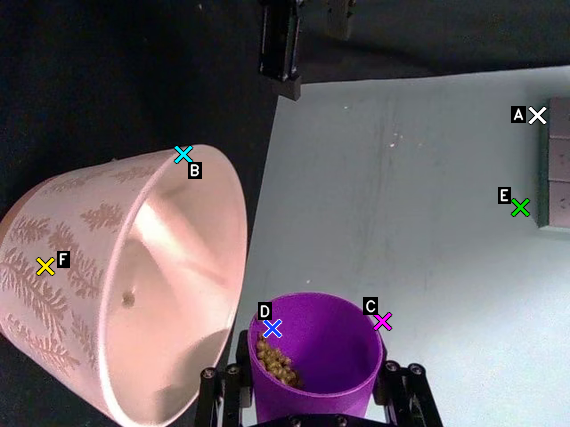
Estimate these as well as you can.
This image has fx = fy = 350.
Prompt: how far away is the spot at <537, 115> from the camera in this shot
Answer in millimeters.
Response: about 733 millimeters

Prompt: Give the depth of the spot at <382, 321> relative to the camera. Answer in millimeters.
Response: about 703 millimeters

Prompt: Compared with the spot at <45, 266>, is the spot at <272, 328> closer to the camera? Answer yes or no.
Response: no

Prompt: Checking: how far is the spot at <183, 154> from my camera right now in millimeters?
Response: about 151 millimeters

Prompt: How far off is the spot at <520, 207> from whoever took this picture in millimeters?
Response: about 700 millimeters

